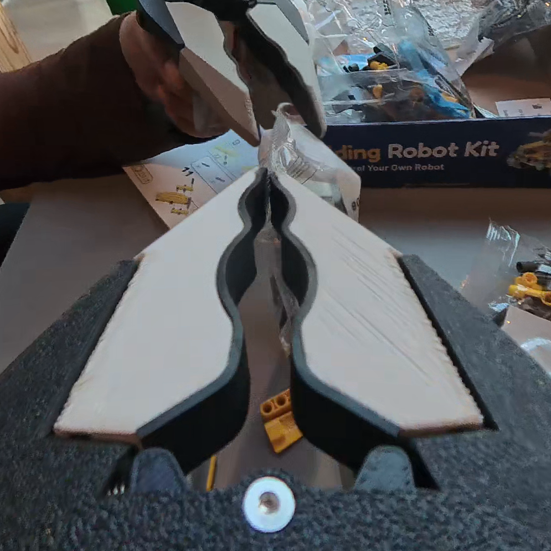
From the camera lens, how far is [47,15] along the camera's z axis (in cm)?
276.6

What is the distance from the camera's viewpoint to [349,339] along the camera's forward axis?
0.080 meters

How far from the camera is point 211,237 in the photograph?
103 millimetres

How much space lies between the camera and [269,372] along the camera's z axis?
10.39 inches

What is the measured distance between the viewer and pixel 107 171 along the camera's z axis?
40.2 cm

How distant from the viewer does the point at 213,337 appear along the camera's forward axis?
8.0 cm

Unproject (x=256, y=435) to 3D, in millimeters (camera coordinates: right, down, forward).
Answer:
(-10, 80, 244)

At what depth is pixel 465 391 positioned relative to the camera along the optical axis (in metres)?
0.072

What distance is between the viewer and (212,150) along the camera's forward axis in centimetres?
39.8

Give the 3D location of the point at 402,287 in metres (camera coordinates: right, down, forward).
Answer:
(0.025, 0.002, 0.091)

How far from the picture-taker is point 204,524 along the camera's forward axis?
54 millimetres

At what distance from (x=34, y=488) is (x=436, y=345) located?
0.207 feet

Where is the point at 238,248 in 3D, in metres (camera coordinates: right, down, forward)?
(-0.008, -0.007, 0.100)
